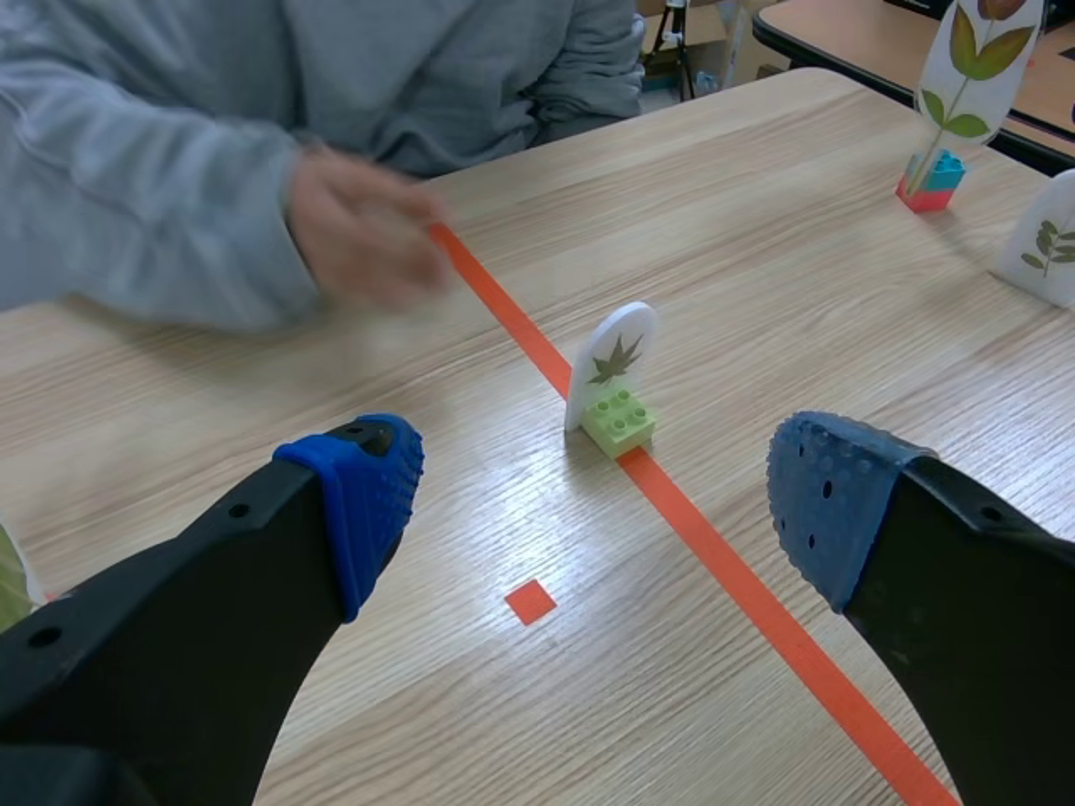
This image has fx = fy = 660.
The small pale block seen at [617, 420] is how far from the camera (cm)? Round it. Roughly 39 cm.
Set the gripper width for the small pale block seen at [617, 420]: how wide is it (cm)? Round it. 3 cm or so.
